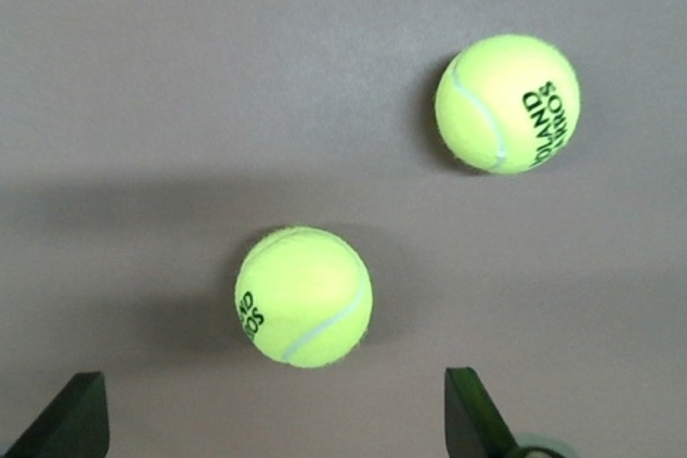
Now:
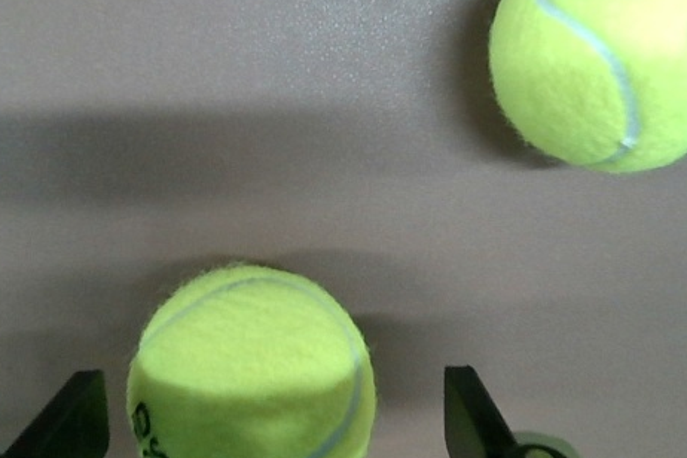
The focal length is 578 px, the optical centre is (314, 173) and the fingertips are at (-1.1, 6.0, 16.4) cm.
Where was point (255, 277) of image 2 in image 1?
[305, 230]
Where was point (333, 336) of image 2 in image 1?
[348, 259]
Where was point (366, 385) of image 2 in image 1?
[365, 286]
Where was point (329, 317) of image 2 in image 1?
[346, 251]
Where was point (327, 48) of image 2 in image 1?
[346, 104]
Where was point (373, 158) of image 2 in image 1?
[373, 169]
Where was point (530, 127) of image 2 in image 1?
[455, 148]
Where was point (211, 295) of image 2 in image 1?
[283, 237]
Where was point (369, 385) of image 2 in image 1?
[366, 287]
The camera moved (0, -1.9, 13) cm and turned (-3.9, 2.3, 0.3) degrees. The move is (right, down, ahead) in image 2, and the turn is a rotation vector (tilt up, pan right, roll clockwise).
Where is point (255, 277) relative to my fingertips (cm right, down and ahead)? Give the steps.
In image 1: (305, 230)
Lens distortion: small
With the camera's turn undone = (305, 230) rotated by (3.9, -2.3, -0.3) degrees = (282, 191)
Shift in y = 191 − 277 = -86 px
Pixels from centre = 191 − 173 = 18 px
Depth = (focal length × move down − pixels from centre × move ahead) ÷ shift = (578 × (-1.9) − 18 × 13) ÷ (-86) = (-1098.2 − 234) ÷ (-86) = -1332.2 ÷ (-86) = 15.5 cm
Right of the camera = (x − centre x) × depth ÷ focal length = (255 − 314) × 15.5 ÷ 578 = -1.6 cm
Down from the camera = (y − centre y) × depth ÷ focal length = (277 − 173) × 15.5 ÷ 578 = 2.8 cm
Offset = (right, down, depth) − fingertips = (-1.6, 2.8, 15.5) − (-1.1, 6.0, 16.4) = (-0.5, -3.2, -0.9) cm
Is that point where the fingertips would close? no
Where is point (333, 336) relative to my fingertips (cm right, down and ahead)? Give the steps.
In image 1: (348, 259)
Lens distortion: small
With the camera's turn undone = (348, 259) rotated by (3.9, -2.3, -0.3) degrees = (325, 219)
Shift in y = 219 − 336 = -117 px
Pixels from centre = 219 − 173 = 46 px
Depth = (focal length × move down − pixels from centre × move ahead) ÷ shift = (578 × (-1.9) − 46 × 13) ÷ (-117) = (-1098.2 − 598) ÷ (-117) = -1696.2 ÷ (-117) = 14.5 cm
Right of the camera = (x − centre x) × depth ÷ focal length = (333 − 314) × 14.5 ÷ 578 = 0.5 cm
Down from the camera = (y − centre y) × depth ÷ focal length = (336 − 173) × 14.5 ÷ 578 = 4.1 cm
Offset = (right, down, depth) − fingertips = (0.5, 4.1, 14.5) − (-1.1, 6.0, 16.4) = (1.6, -1.9, -1.9) cm
Is that point where the fingertips would close? no
